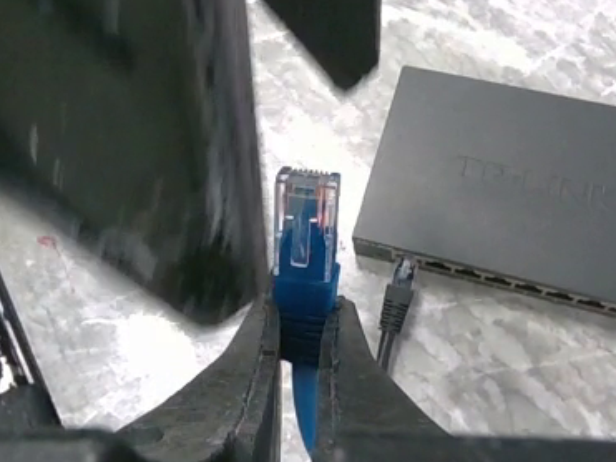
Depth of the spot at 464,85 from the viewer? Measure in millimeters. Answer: 333 mm
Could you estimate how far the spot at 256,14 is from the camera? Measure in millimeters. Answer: 398 mm
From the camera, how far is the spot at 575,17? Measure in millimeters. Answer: 368 mm
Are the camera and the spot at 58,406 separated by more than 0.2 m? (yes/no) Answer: Yes
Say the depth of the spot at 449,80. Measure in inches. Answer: 13.2 in
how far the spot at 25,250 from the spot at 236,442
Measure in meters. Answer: 0.330 m
